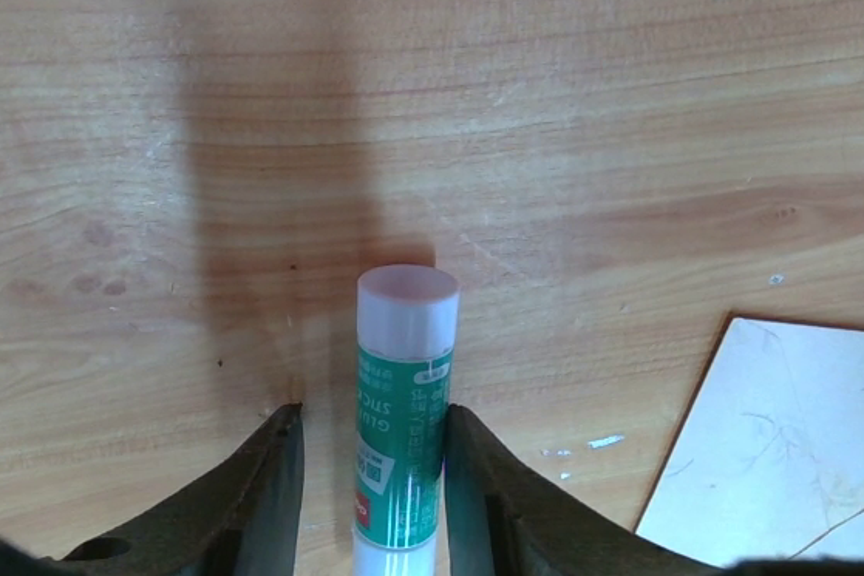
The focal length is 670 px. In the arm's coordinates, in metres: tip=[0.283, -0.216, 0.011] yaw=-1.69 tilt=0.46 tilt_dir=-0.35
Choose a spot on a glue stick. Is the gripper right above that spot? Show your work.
Glue stick: at (407, 292)
Going straight down, the gripper lands at: (373, 416)
Gap right in the image ≈ 0.005 m
Gap up in the image ≈ 0.034 m
Image right, in the arm's axes = (cos(yaw), sin(yaw)) = (cos(-1.69), sin(-1.69)) = (-0.119, -0.993)
Image up, in the arm's axes = (-sin(yaw), cos(yaw)) = (0.993, -0.119)
Move = gap right · image right + gap up · image up = 0.005 · (-0.119, -0.993) + 0.034 · (0.993, -0.119) = (0.033, -0.009) m
Target = tip + move = (0.283, -0.216) + (0.033, -0.009) = (0.316, -0.225) m
Distance to move = √(0.033² + (-0.009)²) = 0.034 m
Lined up (within 0.02 m)? 0.034 ≥ 0.02, so no
